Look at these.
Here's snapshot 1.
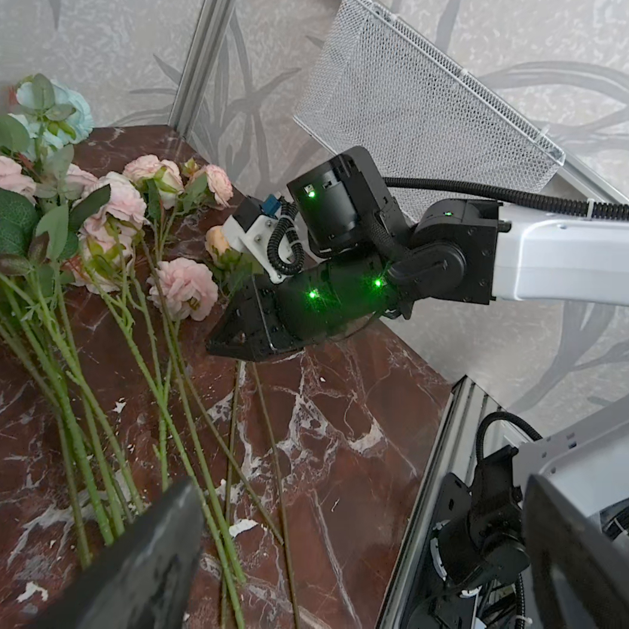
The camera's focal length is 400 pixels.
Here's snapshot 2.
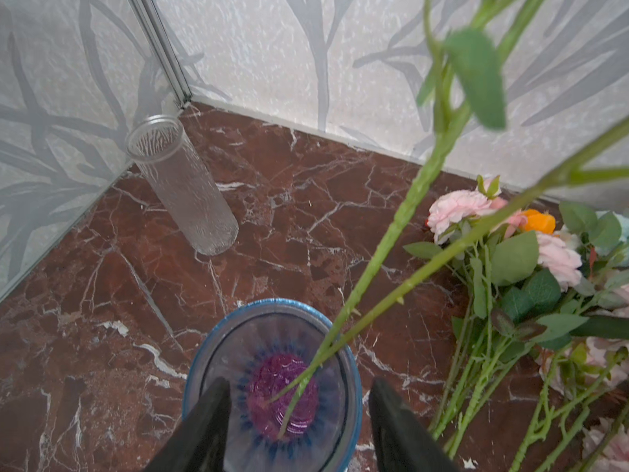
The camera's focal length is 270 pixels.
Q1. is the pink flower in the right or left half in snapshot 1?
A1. left

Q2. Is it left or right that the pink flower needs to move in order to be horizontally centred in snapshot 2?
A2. left

